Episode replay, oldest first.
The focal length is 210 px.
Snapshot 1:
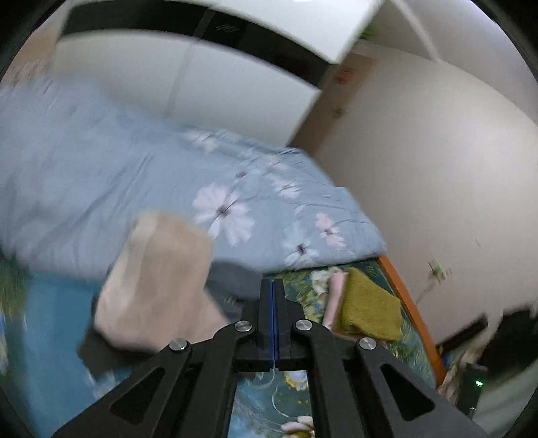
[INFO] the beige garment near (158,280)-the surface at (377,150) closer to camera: The beige garment near (158,280)
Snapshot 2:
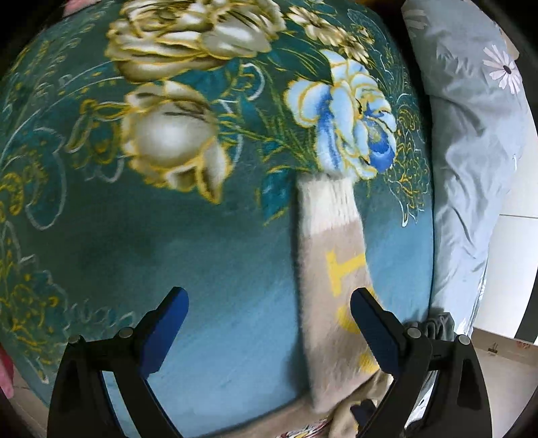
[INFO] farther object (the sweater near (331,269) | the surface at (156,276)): The sweater near (331,269)
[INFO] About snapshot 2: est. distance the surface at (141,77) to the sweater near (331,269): 0.270 m
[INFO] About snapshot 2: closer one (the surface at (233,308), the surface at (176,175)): The surface at (176,175)
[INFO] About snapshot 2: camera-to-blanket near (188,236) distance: 0.160 m
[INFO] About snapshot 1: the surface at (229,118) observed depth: 1.053 m
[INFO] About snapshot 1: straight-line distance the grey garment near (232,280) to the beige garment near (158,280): 0.161 m
